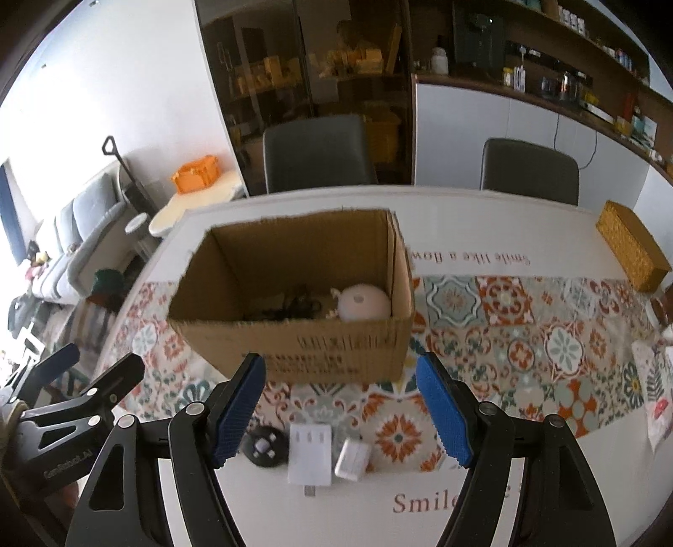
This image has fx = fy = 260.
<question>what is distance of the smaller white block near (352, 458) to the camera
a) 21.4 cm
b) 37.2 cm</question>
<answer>a) 21.4 cm</answer>
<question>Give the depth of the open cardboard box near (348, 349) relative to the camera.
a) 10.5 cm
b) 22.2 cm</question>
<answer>b) 22.2 cm</answer>
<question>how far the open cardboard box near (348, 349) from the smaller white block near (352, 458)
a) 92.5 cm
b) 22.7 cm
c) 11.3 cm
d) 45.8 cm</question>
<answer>c) 11.3 cm</answer>
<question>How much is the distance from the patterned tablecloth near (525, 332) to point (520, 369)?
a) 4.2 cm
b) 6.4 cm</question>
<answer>b) 6.4 cm</answer>
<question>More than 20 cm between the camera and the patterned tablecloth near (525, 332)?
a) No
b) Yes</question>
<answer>b) Yes</answer>
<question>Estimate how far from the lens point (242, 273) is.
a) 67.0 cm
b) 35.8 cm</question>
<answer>b) 35.8 cm</answer>
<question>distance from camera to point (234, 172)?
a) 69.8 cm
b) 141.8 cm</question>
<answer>b) 141.8 cm</answer>
